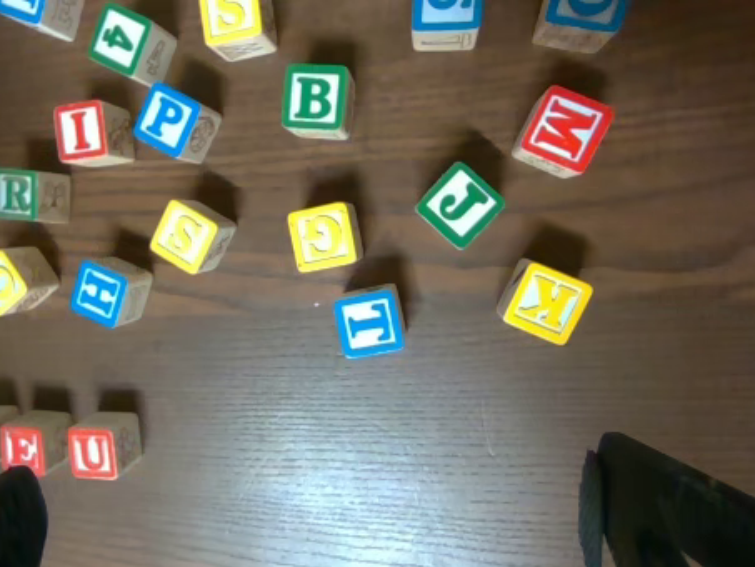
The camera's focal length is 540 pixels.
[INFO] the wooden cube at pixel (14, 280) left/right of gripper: Left.
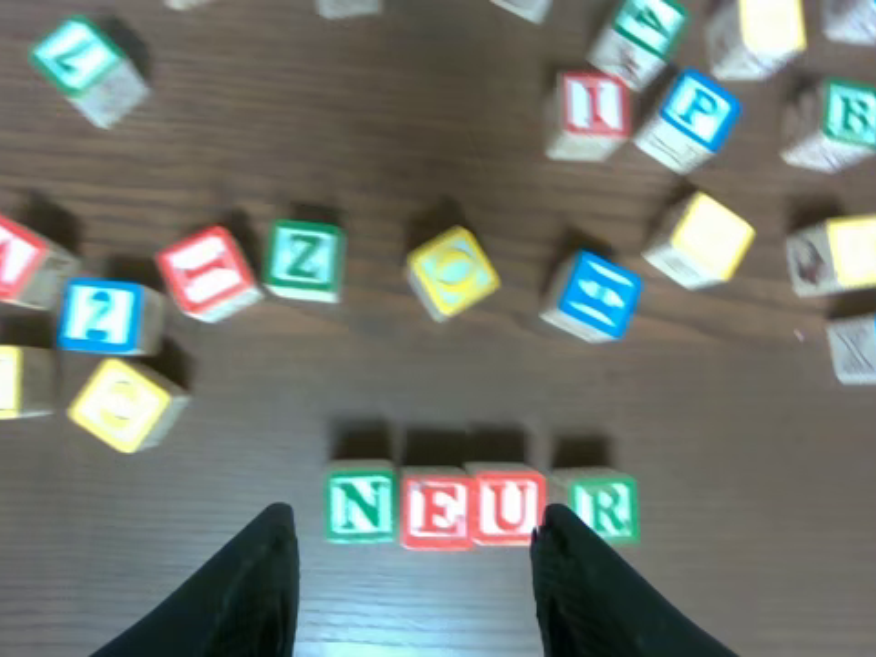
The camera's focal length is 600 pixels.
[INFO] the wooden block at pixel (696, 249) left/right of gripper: Right.
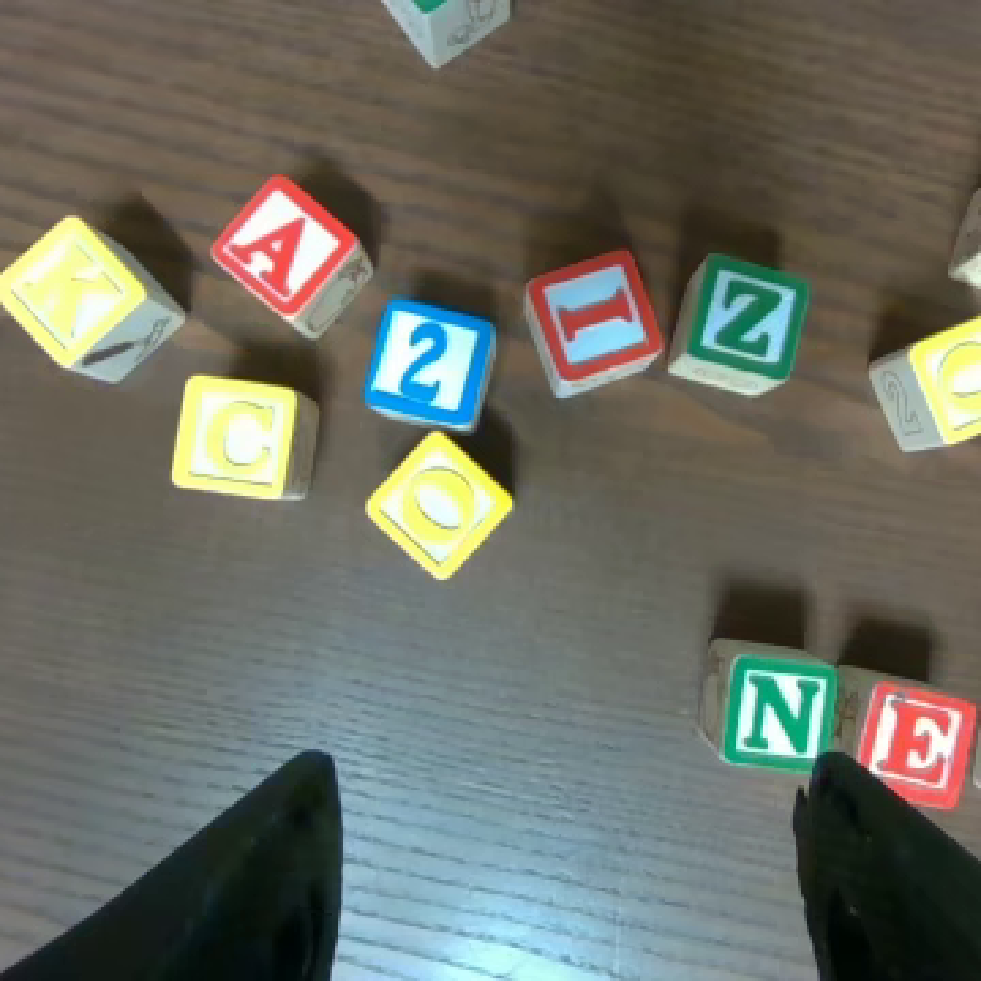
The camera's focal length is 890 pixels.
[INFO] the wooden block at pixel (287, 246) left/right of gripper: Left.
